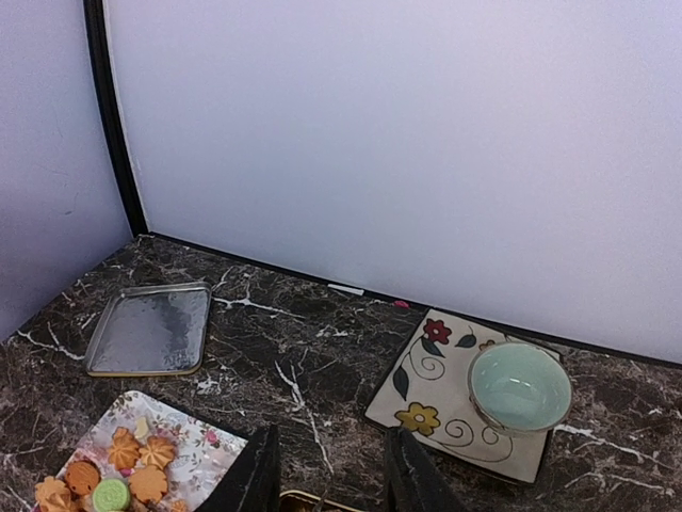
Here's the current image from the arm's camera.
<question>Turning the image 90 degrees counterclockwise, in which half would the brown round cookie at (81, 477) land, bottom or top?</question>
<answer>bottom</answer>
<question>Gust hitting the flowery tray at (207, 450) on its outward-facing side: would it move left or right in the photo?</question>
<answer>right</answer>
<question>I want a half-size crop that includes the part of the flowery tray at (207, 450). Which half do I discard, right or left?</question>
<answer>right</answer>
